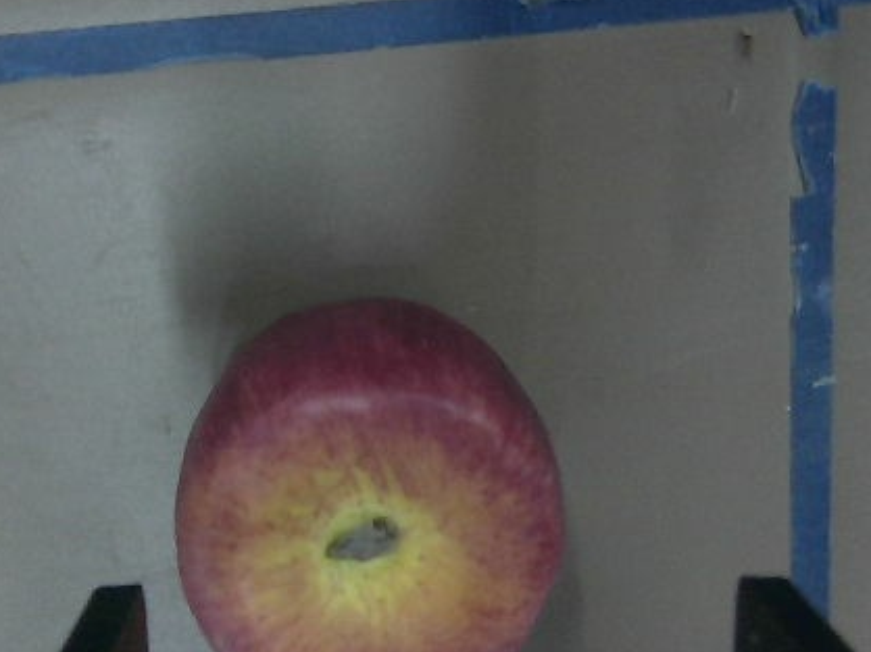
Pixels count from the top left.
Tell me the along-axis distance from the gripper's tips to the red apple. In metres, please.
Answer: 0.006 meters
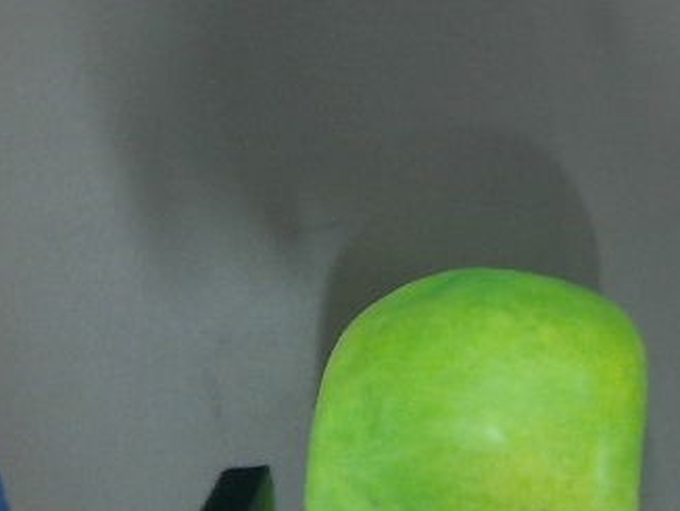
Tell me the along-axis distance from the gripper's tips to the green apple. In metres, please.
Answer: 0.017 meters
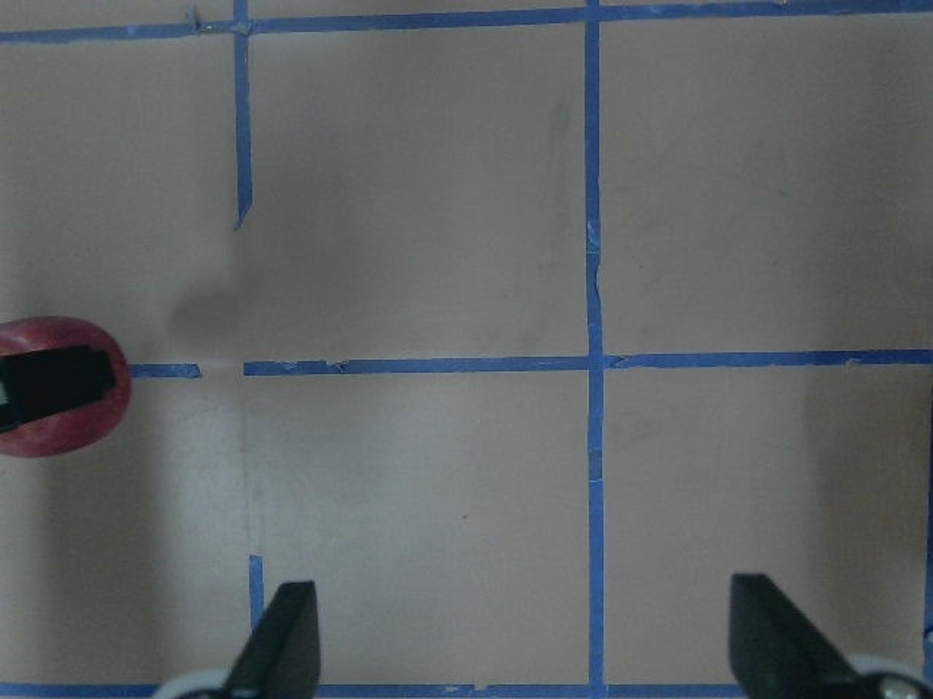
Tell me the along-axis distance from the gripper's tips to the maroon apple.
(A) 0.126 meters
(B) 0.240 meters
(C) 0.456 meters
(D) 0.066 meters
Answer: (B)
